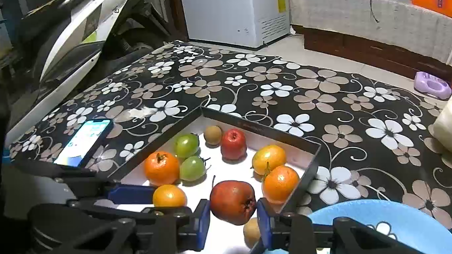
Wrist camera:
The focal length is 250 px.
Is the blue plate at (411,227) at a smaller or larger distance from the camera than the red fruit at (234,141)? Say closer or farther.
Closer.

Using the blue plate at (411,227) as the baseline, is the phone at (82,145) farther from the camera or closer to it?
Farther.

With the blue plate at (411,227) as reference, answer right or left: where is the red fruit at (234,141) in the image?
Left.

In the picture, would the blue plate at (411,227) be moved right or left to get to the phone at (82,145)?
Left.

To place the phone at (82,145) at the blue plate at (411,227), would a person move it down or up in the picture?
Down.

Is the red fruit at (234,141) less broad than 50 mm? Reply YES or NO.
YES.

